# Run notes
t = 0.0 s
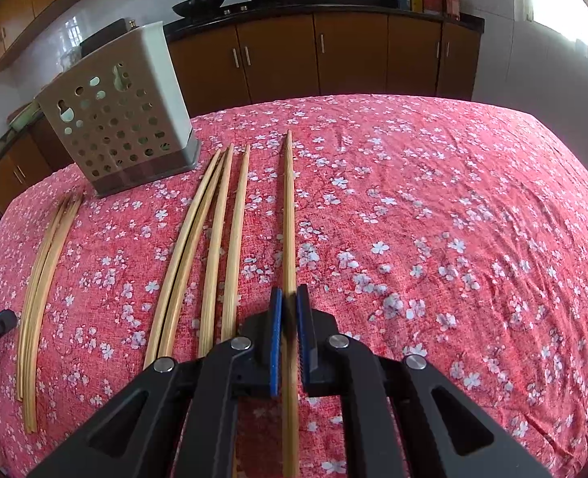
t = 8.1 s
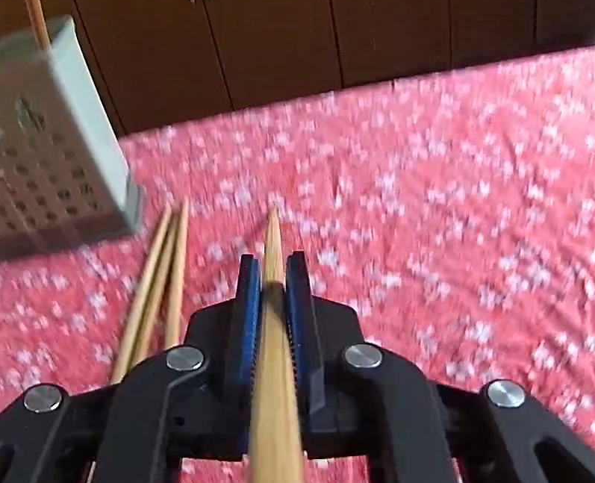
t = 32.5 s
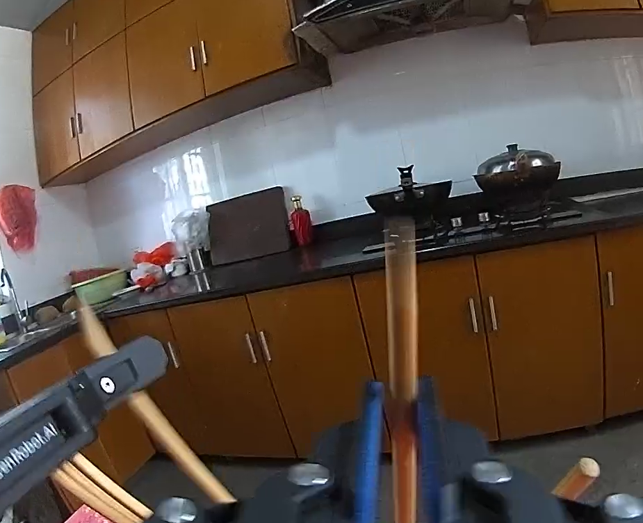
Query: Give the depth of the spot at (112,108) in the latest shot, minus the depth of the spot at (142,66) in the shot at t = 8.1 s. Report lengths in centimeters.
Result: 45.8
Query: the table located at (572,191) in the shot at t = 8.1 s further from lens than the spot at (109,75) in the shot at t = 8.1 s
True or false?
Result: False.
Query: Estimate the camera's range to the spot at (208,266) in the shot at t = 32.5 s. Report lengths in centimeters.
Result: 209.4
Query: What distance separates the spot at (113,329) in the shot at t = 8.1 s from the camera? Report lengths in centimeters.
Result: 25.6
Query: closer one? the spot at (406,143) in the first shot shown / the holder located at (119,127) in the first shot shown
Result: holder located at (119,127) in the first shot shown
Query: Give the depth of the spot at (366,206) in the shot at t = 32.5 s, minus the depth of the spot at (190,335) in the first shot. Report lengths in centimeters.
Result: 173.4
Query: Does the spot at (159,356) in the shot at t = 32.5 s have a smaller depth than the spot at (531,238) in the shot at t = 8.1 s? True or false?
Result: True.
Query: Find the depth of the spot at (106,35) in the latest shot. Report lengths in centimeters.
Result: 172.3
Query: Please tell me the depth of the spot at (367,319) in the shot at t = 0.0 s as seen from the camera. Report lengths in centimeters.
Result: 12.1
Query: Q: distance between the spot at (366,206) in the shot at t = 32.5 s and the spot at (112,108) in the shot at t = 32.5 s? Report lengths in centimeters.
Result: 129.6
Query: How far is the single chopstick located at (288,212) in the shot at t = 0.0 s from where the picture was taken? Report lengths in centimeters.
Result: 16.8
